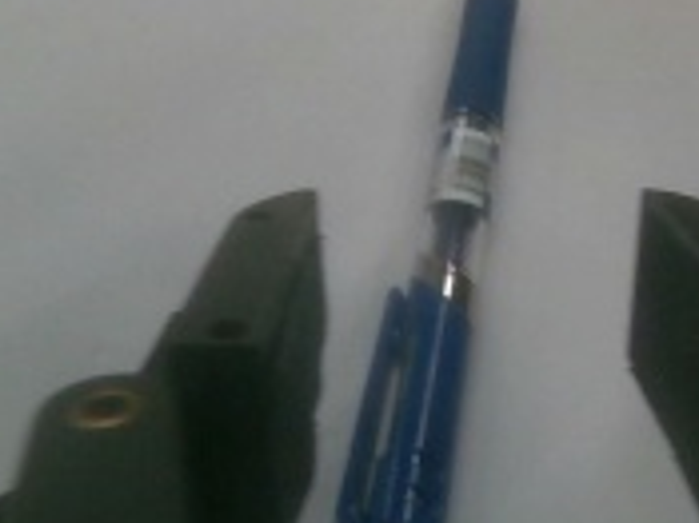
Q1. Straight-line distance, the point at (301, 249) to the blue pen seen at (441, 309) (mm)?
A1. 59

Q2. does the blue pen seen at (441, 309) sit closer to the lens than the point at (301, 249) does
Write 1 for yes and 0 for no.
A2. 0

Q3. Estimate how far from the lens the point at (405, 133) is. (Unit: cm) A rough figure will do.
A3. 17

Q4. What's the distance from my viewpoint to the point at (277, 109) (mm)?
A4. 171

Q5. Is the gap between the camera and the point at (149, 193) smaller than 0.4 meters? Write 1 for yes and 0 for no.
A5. 1

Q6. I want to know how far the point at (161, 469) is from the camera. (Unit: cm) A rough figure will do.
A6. 6

